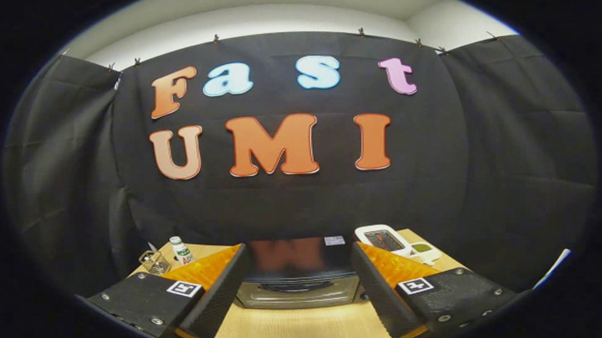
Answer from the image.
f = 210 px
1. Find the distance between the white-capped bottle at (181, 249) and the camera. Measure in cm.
Approx. 53 cm
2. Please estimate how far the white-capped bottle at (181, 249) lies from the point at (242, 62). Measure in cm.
Approx. 88 cm
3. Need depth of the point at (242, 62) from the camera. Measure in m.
Approx. 0.77 m
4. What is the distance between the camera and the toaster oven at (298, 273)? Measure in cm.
Approx. 42 cm
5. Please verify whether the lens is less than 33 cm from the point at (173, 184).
No
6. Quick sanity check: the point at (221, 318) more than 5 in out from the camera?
No
